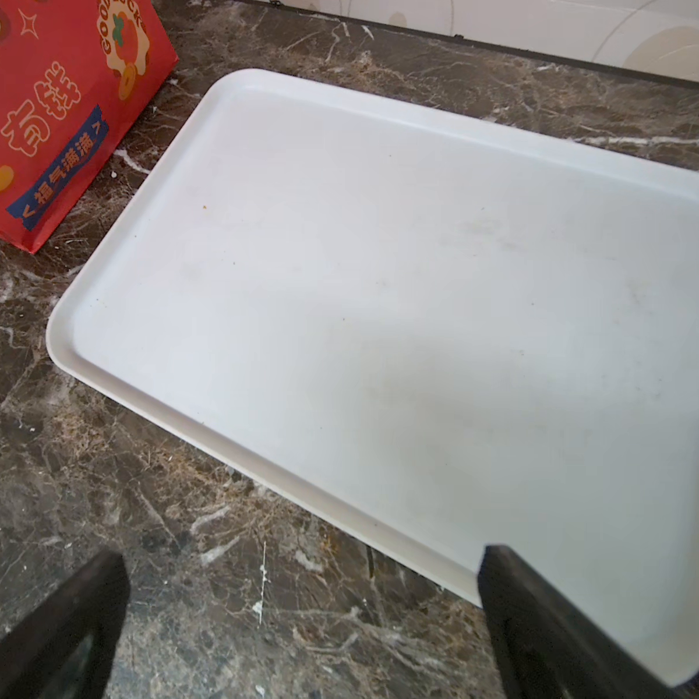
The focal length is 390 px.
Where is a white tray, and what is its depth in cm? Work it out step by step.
Location: (411, 272)
Endpoints: (358, 537), (526, 131)
Span in the image = √((526 - 358)² + (537 - 131)²) = 439 px
Actual span ≈ 27.2 cm
Distance from the camera = focal length · actual span / span in the image = 390 · 27.2 / 439 = 24.2 cm
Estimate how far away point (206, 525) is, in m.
0.216
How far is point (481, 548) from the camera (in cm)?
19.3
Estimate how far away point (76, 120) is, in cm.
28.3
